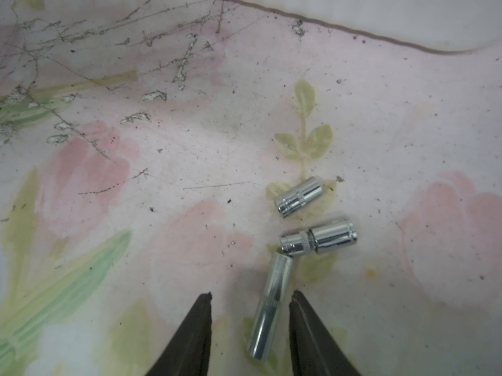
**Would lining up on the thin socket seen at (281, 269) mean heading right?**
Yes.

